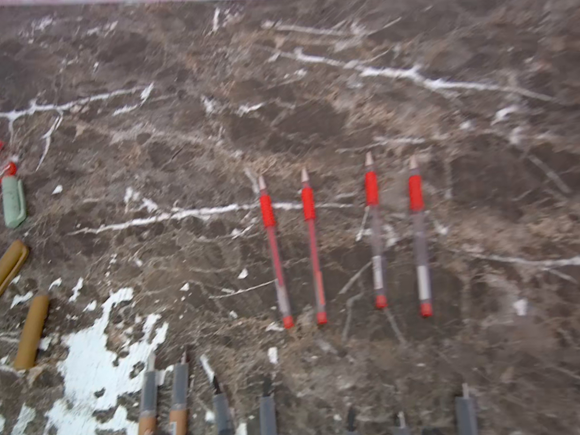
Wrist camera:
**Question:** Where along the depth axis is the surface at (181, 261), counting from the camera (m)?
**Answer:** 0.285

**Question:** What's the depth to the surface at (139, 288) (m)?
**Answer:** 0.279

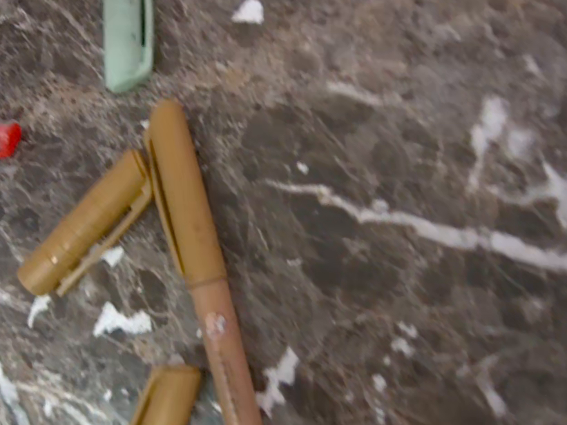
**Question:** Where along the depth axis is the surface at (504, 196), counting from the camera (m)?
**Answer:** 0.149

**Question:** What's the depth to the surface at (151, 308) (m)?
**Answer:** 0.154

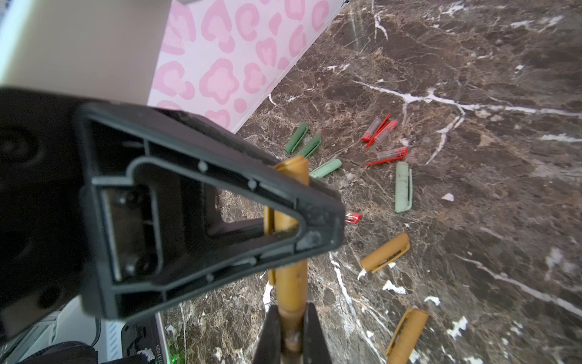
**Question:** Where along the depth axis is the surface at (400, 294), counting from the camera (m)?
**Answer:** 0.213

**Question:** What's the depth to the surface at (453, 208) (m)?
**Answer:** 0.220

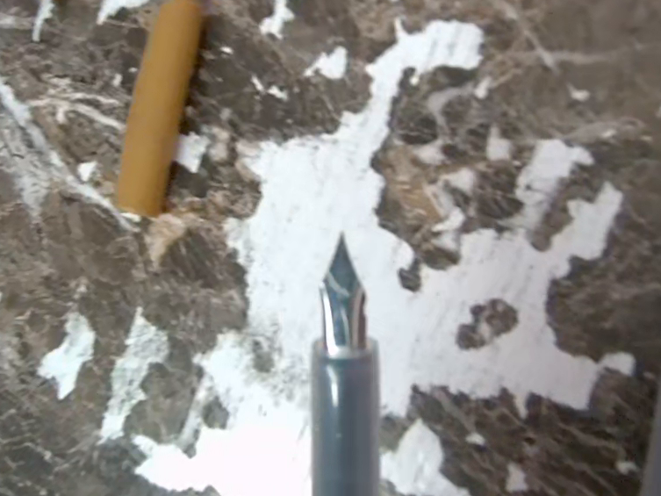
**Question:** Where along the depth axis is the surface at (90, 453), counting from the camera (m)?
**Answer:** 0.176

**Question:** What's the depth to the surface at (583, 84) (m)?
**Answer:** 0.132

